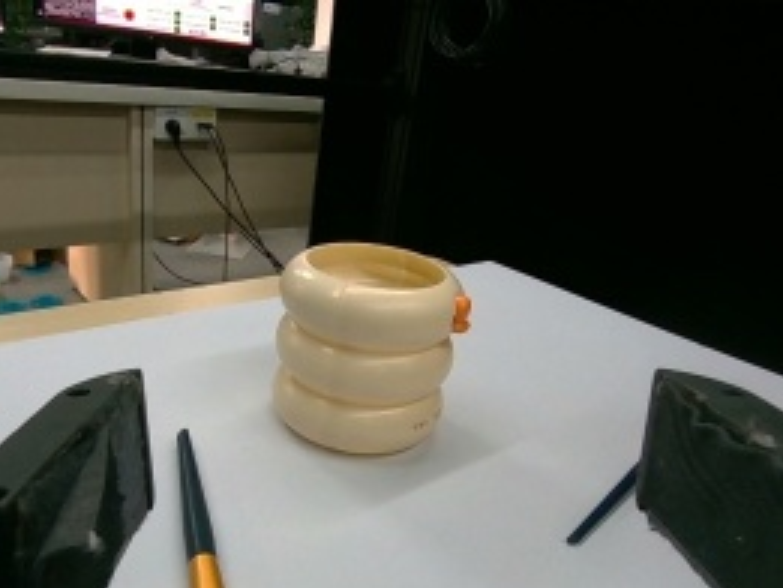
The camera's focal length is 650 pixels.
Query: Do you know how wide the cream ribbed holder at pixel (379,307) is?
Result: 0.096 m
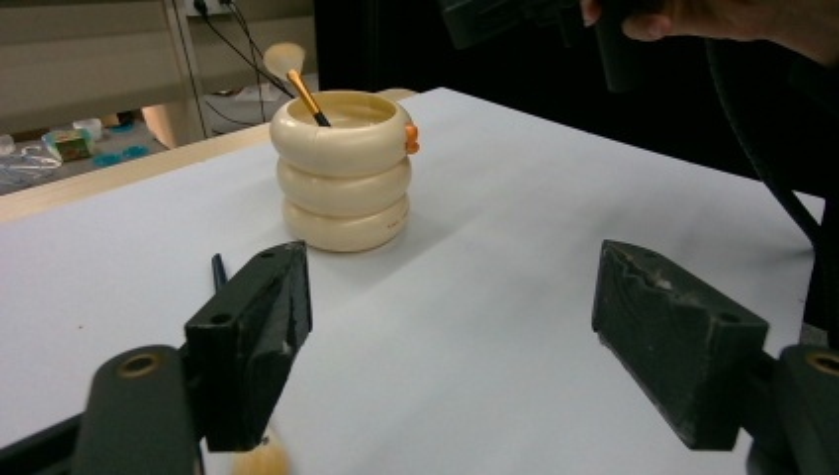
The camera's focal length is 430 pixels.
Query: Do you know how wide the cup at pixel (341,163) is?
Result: 0.098 m
